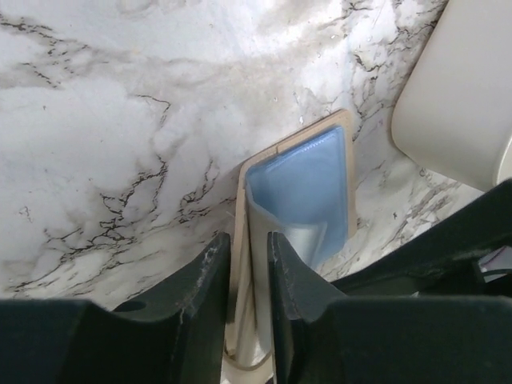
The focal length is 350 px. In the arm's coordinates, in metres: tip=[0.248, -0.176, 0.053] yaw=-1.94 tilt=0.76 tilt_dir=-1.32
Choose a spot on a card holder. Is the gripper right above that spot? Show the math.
Card holder: at (296, 190)
Going straight down, the gripper lands at: (204, 204)
Offset right in the image ~ 0.056 m
Offset up in the image ~ -0.005 m (measured in the arm's xy plane; from this camera angle, the point appears above the landing spot)
Image right, in the arm's axes = (cos(yaw), sin(yaw)) = (cos(-1.94), sin(-1.94)) = (-0.361, -0.933)
Image up, in the arm's axes = (-sin(yaw), cos(yaw)) = (0.933, -0.361)
Move = offset right * image right + offset up * image up = 0.056 * (-0.361, -0.933) + (-0.005) * (0.933, -0.361) = (-0.025, -0.050) m
Target = tip + move = (0.248, -0.176) + (-0.025, -0.050) = (0.223, -0.226) m
Distance to move = sqrt((-0.025)**2 + (-0.050)**2) = 0.056 m
Lined up (within 0.02 m)? 0.056 >= 0.02, so no
